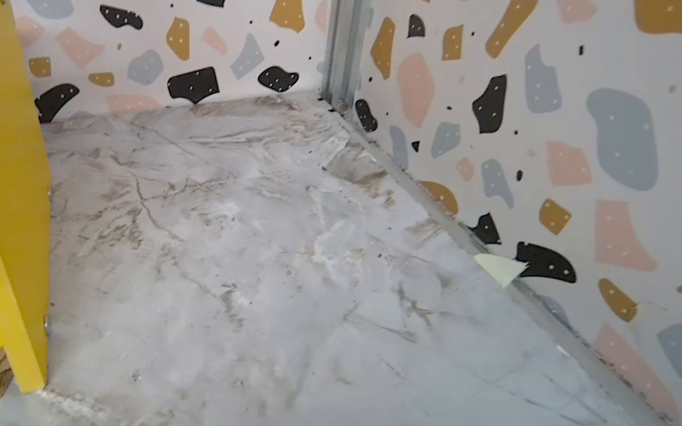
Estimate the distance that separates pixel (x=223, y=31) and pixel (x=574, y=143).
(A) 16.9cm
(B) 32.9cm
(B)
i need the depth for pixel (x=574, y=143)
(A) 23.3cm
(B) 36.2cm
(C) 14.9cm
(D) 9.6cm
(B)
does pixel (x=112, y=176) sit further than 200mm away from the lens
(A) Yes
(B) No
(A)
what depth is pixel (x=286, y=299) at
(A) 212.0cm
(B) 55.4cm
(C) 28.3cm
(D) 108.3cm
(C)
